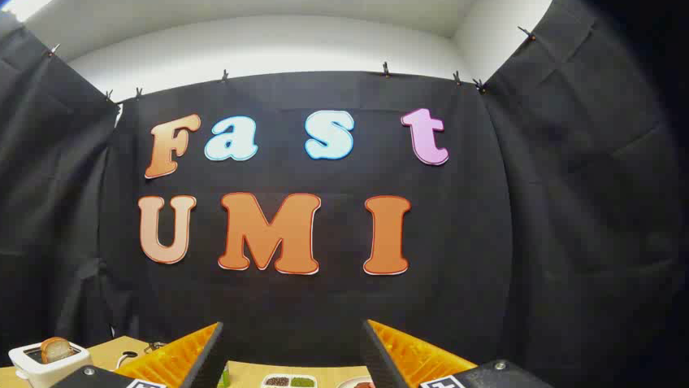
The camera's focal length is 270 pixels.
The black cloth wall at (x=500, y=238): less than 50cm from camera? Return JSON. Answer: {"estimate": false}
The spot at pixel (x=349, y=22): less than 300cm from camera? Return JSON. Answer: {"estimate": true}
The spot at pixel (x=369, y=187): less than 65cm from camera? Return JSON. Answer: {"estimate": false}
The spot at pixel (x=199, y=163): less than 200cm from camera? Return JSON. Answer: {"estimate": true}
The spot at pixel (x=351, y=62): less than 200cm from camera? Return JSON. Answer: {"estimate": true}
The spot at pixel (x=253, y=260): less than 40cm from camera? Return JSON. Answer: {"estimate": false}
